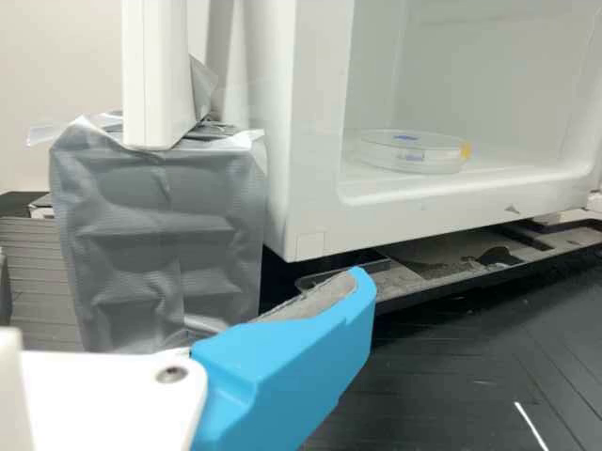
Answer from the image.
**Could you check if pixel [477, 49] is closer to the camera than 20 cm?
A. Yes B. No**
B

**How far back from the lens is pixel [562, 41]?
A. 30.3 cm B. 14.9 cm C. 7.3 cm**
A

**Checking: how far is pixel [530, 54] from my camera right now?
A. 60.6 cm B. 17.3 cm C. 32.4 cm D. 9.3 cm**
C

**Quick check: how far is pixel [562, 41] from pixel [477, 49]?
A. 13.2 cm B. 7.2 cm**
B

